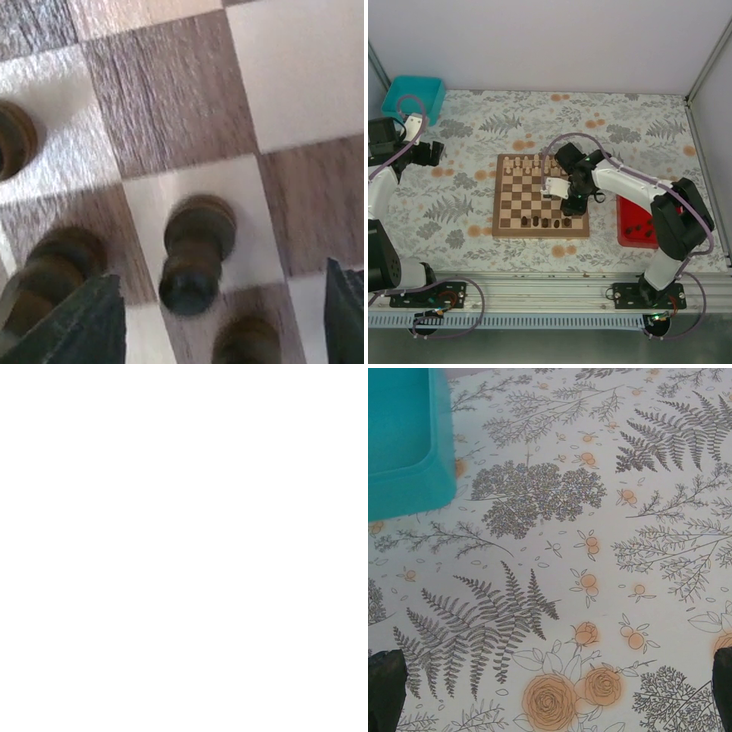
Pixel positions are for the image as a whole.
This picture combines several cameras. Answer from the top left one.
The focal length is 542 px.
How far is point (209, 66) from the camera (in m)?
0.108
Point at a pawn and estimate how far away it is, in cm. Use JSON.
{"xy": [193, 253], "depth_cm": 10.3}
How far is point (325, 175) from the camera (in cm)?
11.3
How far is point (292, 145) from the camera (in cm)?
11.2
